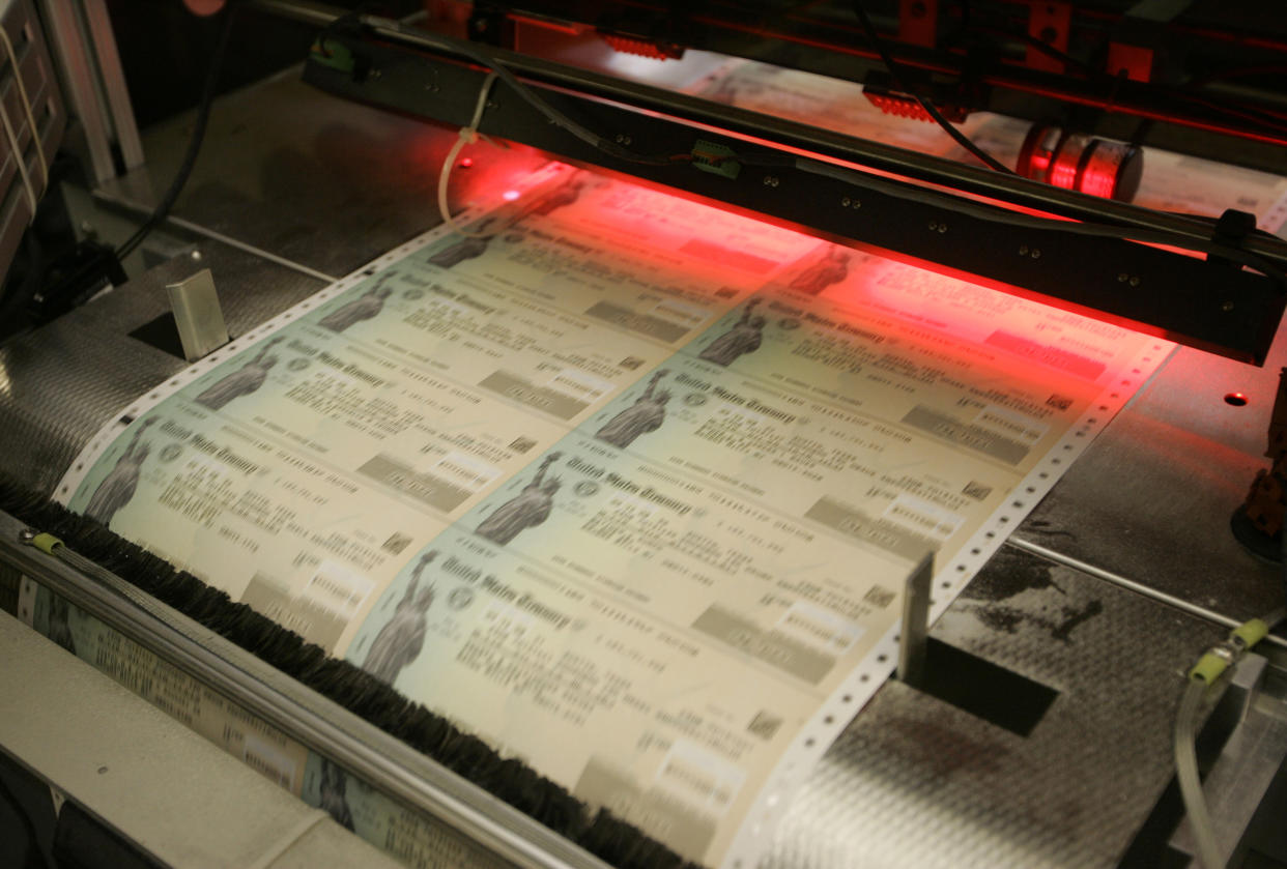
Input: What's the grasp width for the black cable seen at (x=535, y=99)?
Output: about 0.7 cm
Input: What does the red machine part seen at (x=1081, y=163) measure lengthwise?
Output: about 7.4 cm
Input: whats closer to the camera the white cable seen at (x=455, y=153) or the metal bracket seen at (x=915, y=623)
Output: the metal bracket
